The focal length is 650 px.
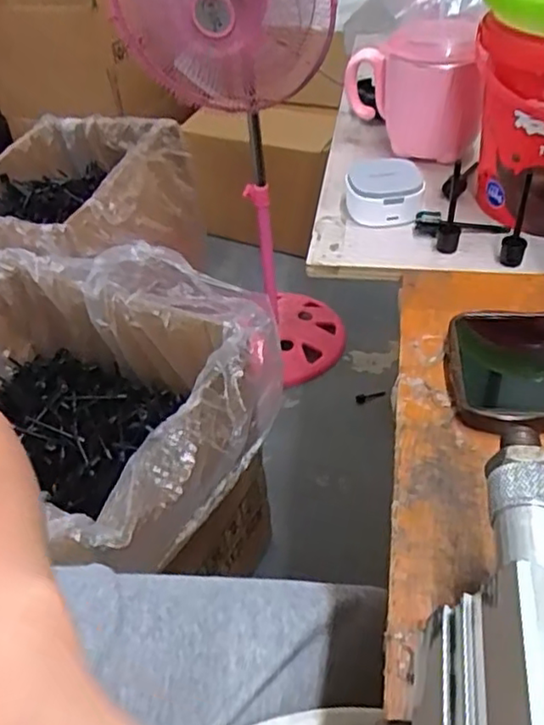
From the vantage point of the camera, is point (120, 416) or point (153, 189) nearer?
point (120, 416)

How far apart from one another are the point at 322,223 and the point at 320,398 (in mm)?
892

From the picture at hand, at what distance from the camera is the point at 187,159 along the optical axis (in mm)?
1344

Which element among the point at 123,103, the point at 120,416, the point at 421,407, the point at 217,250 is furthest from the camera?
the point at 217,250

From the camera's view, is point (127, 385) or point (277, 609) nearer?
point (277, 609)

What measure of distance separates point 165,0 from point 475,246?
2.787ft

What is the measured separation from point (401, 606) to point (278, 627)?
0.20 m

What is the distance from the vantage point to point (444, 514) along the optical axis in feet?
0.95

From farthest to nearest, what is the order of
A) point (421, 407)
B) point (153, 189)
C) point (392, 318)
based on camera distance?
point (392, 318)
point (153, 189)
point (421, 407)

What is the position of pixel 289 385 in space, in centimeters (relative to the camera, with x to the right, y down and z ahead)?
(3.7, 4.7, 136.6)

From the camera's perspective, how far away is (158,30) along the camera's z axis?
1.08 m

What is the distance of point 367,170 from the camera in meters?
0.47

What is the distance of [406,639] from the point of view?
25.0 centimetres

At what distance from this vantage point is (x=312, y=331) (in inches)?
56.43

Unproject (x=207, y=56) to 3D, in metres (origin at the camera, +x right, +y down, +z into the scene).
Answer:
(-0.100, -0.476, 0.994)

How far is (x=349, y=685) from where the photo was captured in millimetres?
410

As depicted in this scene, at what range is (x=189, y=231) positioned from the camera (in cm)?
133.4

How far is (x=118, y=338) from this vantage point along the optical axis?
35.60 inches

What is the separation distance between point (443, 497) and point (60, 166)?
1.32 meters

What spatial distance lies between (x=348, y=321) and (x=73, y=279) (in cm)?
79.4

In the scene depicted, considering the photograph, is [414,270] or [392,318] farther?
[392,318]

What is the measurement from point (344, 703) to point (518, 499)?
25.6cm

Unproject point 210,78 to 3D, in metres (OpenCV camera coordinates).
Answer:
(-0.100, -0.464, 1.046)
